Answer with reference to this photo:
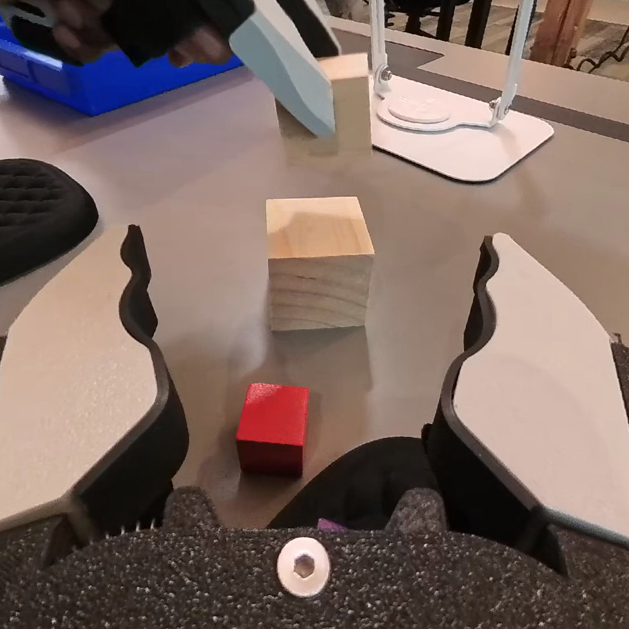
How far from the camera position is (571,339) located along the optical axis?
0.087 meters

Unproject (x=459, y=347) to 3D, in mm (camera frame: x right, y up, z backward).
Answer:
(75, -14, -236)

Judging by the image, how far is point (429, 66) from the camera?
552 mm

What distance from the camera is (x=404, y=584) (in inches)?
2.07

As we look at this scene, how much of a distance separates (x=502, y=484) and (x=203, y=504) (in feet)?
0.134

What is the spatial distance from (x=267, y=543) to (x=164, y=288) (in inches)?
8.82

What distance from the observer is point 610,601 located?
0.182ft

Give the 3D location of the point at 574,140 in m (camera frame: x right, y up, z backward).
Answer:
(0.247, 0.169, -0.411)

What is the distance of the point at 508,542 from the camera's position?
0.229ft

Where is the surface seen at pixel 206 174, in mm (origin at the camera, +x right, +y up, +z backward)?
(-87, 116, -350)

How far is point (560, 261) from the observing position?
0.943 feet

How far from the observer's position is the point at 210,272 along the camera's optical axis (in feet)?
0.883

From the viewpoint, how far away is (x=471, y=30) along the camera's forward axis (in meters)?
1.826

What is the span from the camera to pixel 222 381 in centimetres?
21.9
